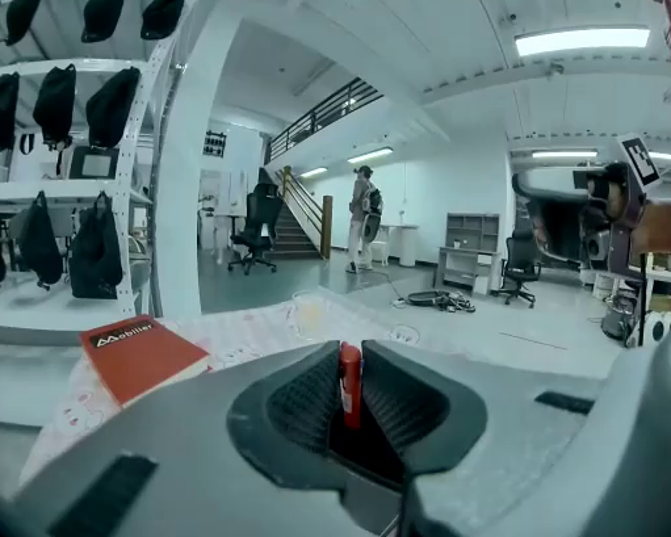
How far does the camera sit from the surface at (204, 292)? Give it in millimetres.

Approximately 1722 millimetres

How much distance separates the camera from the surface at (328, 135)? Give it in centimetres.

Approximately 351.6 centimetres

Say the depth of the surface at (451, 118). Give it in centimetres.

Approximately 241.2 centimetres

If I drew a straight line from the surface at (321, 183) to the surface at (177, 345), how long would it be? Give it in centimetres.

Approximately 564.0 centimetres

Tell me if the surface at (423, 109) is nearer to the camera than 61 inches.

No

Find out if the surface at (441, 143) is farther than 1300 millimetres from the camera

Yes

